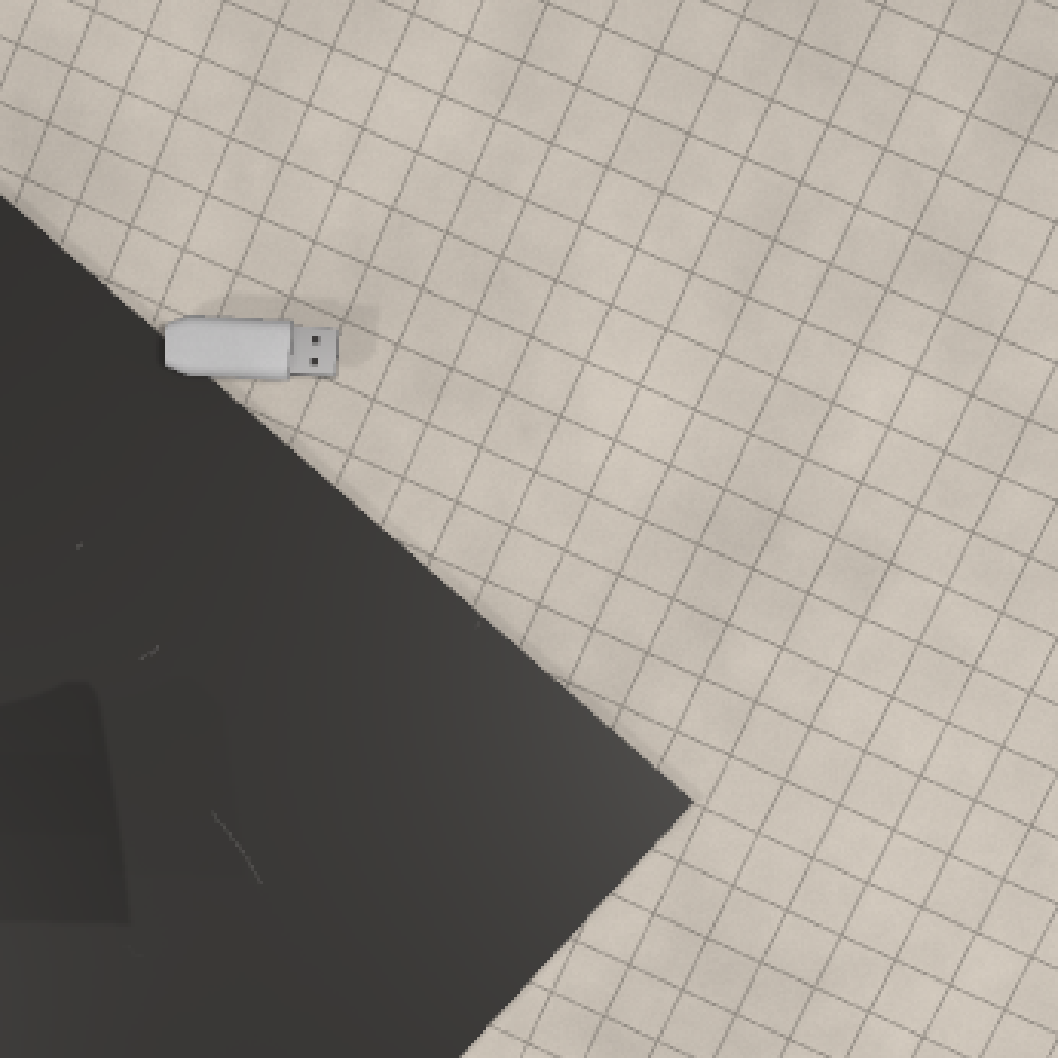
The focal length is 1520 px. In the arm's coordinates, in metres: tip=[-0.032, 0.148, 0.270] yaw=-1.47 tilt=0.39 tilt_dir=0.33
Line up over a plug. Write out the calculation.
Plug: at (249, 347)
Going straight down, the gripper lands at: (471, 703)
Error right in the picture ≈ -0.058 m
Error up in the picture ≈ 0.091 m
Picture right, in the arm's axes = (cos(yaw), sin(yaw)) = (cos(-1.47), sin(-1.47)) = (0.101, -0.995)
Picture up, in the arm's axes = (-sin(yaw), cos(yaw)) = (0.995, 0.101)
Move = error right * picture right + error up * picture up = -0.058 * (0.101, -0.995) + 0.091 * (0.995, 0.101) = (0.085, 0.067) m
New position = tip + move = (-0.032, 0.148) + (0.085, 0.067) = (0.053, 0.215) m
Distance to move = sqrt(0.085^2 + 0.067^2) = 0.108 m
Lined up to begin with (within 0.02 m)? 0.108 >= 0.02, so no
